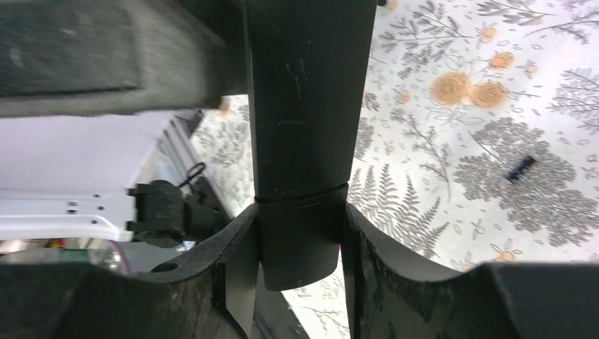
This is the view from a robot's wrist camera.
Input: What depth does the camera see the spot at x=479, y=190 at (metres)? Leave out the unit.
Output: 0.306
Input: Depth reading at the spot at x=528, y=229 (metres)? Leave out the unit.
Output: 0.277
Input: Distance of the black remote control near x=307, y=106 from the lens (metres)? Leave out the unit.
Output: 0.098
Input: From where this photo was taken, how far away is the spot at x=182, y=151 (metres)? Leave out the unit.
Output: 0.651
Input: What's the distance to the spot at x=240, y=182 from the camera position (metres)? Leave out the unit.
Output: 0.521
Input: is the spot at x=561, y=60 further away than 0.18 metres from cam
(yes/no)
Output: Yes.
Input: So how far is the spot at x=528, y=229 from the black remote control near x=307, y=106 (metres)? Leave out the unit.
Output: 0.282
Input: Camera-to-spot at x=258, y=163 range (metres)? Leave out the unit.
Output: 0.103
